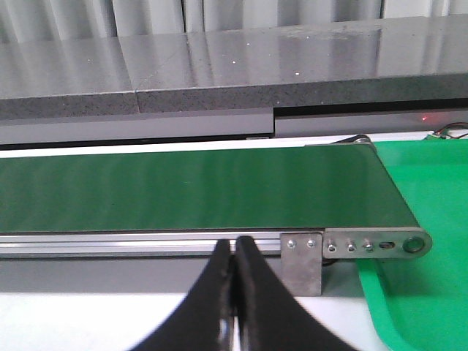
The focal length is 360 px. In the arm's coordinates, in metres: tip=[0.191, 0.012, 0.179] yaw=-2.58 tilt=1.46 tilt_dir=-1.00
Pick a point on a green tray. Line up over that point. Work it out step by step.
Green tray: at (417, 297)
Where the gripper would land: below the picture
Error right in the picture ~ 0.140 m
Error up in the picture ~ 0.133 m
Picture right, in the arm's axes = (cos(yaw), sin(yaw)) = (cos(-2.58), sin(-2.58)) = (-0.846, -0.533)
Picture up, in the arm's axes = (-sin(yaw), cos(yaw)) = (0.533, -0.846)
Move = error right * picture right + error up * picture up = 0.140 * (-0.846, -0.533) + 0.133 * (0.533, -0.846) = (-0.048, -0.187) m
New position = tip + move = (0.191, 0.012) + (-0.048, -0.187) = (0.143, -0.175) m
Distance to move = sqrt((-0.048)**2 + (-0.187)**2) = 0.193 m
Lined up to begin with (within 0.02 m)? 0.193 >= 0.02, so no
